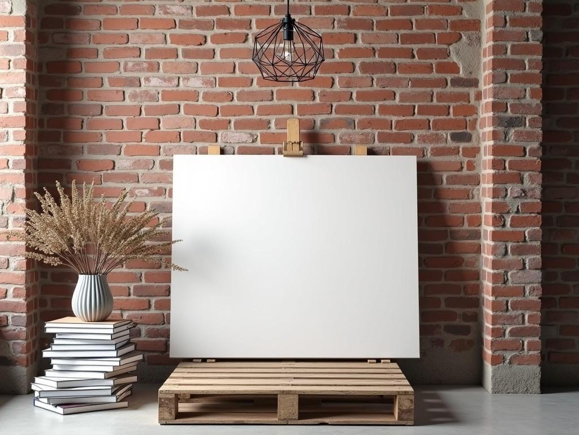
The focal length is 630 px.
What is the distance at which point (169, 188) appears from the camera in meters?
4.06

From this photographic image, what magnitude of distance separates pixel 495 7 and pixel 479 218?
1311 millimetres

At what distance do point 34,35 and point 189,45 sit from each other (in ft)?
3.17

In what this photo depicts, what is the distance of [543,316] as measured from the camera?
13.4ft

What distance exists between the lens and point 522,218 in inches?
152

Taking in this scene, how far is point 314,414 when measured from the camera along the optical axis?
3.39 metres

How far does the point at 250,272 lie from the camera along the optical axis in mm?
3912

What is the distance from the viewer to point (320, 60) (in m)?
4.04

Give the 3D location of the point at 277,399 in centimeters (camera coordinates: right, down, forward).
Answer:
(-7, 103, 358)

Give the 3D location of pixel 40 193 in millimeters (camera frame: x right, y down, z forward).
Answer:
(-1604, -155, 4059)

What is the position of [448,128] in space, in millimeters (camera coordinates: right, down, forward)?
(1022, -570, 4062)

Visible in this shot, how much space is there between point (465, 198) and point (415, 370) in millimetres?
1155

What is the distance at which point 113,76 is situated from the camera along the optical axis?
4047 millimetres

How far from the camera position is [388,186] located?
12.9ft

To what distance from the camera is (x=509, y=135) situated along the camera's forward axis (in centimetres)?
386

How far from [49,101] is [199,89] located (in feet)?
3.17

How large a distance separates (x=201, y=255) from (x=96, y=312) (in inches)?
27.8

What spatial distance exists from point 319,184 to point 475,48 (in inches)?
52.7
